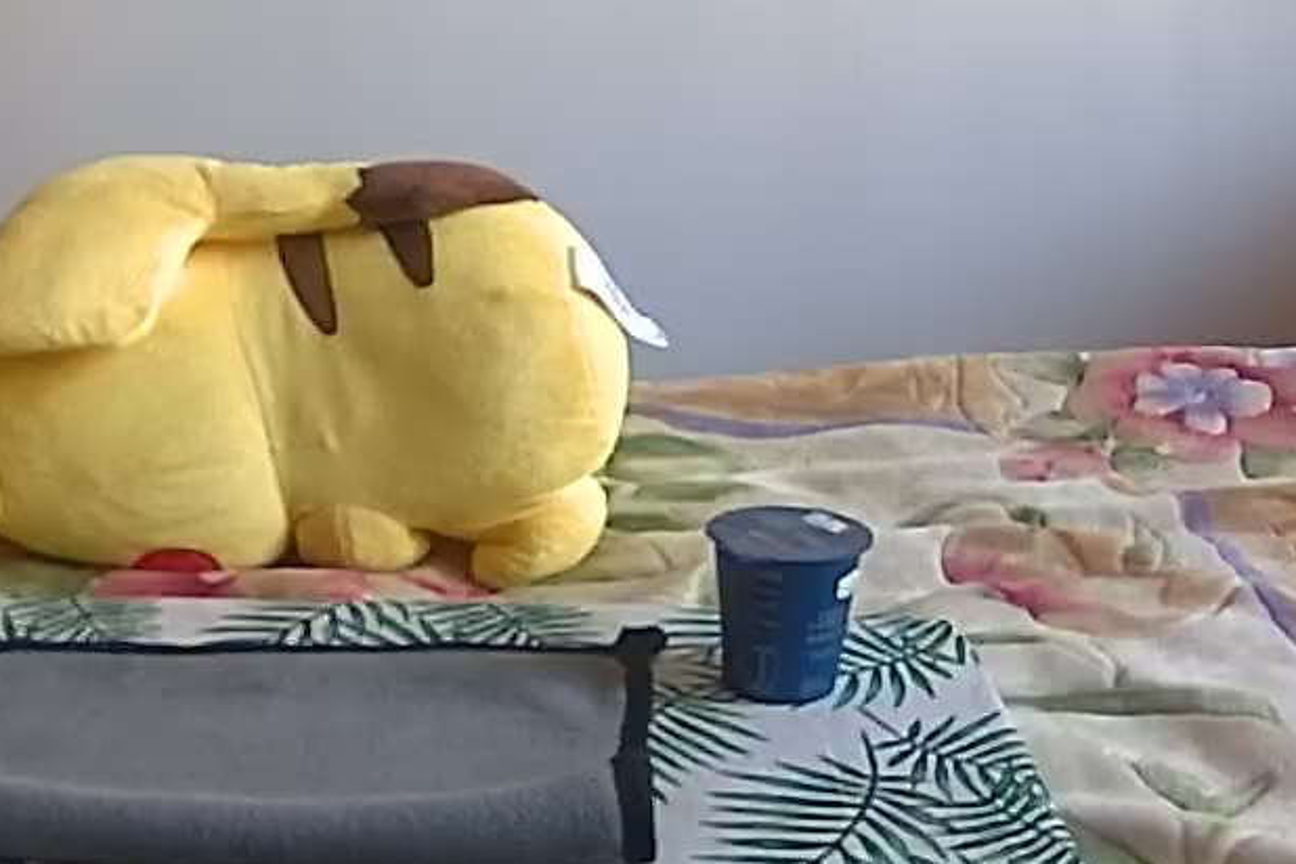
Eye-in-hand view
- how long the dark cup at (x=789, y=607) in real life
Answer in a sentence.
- It measures roughly 79 mm.
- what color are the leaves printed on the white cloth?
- The printed leaves are dark green.
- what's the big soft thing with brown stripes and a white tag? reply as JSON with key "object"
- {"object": "plush toy"}
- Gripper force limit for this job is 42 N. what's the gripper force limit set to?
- 42 N
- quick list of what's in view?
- plush toy, lidded cup, gray fabric item, leaf-print cloth, floral blanket, wall
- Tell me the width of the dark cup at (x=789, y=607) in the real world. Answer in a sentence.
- It's about 52 mm across.
